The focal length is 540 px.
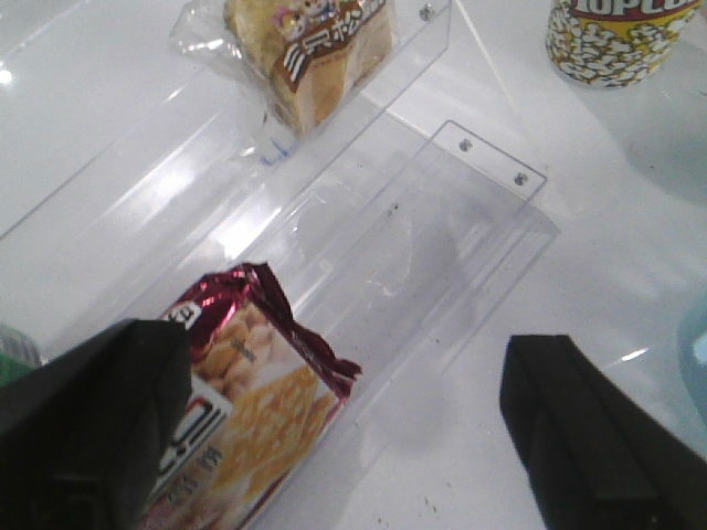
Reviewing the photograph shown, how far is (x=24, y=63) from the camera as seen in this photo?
0.494 meters

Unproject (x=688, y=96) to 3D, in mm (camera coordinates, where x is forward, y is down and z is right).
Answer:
(393, -104, 240)

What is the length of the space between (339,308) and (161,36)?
31.0cm

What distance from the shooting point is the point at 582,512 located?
2.82 inches

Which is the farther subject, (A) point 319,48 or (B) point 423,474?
(B) point 423,474

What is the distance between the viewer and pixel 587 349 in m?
0.323

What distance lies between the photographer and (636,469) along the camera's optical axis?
71 mm

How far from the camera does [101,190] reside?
0.419 meters

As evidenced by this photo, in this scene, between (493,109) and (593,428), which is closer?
(593,428)

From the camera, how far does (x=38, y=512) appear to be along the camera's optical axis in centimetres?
6.6

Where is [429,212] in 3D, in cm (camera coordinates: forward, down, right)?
(37.8, -2.0, 5.2)

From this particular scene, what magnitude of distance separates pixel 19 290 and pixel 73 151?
120 millimetres

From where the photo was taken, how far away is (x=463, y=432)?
1.022 ft

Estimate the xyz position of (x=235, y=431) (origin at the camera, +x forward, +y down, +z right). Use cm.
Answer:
(24.8, 8.7, -5.4)

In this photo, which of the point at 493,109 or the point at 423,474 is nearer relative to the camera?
the point at 423,474

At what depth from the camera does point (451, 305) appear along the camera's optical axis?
0.346 m

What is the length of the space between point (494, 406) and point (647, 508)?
26.1cm

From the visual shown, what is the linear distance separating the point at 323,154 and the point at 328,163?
0.036 feet

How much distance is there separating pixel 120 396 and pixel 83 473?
1.7cm

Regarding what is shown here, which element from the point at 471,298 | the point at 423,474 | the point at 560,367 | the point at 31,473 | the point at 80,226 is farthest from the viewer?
the point at 80,226

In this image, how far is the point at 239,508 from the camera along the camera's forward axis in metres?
0.273

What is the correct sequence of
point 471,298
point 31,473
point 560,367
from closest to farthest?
point 31,473, point 560,367, point 471,298

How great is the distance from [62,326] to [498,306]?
292 millimetres
